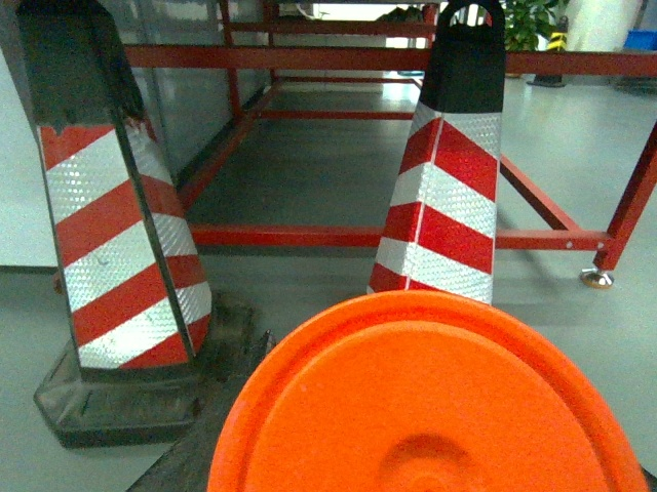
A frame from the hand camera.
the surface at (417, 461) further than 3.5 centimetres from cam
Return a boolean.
true
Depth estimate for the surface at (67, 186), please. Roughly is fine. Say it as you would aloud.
fifty-six centimetres
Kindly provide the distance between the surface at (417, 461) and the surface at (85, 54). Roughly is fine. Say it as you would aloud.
sixty-one centimetres
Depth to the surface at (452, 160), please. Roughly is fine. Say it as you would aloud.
sixty-one centimetres
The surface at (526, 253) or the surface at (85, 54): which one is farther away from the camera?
the surface at (526, 253)
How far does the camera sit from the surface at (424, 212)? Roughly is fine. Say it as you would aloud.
sixty-four centimetres
